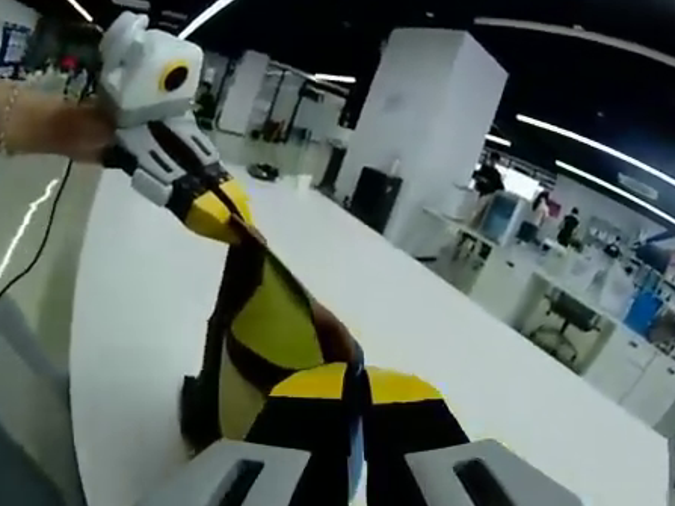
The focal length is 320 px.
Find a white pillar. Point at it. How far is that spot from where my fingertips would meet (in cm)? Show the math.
Where the fingertips would meet: at (384, 357), depth ≈ 12.8 cm
White pillar: at (435, 88), depth ≈ 284.7 cm
Forward = object depth - fingertip depth = 284.7 - 12.8 = 271.9 cm
Right of the fingertips ≈ 74.6 cm
Down from the fingertips ≈ -139.6 cm
Straight-line distance = sqrt(forward^2 + right^2 + down^2) = sqrt(271.9^2 + 74.6^2 + (-139.6)^2) = 314.6 cm
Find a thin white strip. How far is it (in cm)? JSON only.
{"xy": [564, 165], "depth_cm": 554.0}
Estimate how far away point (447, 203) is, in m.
2.78
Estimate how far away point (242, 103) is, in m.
5.86
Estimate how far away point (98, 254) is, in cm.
56.0
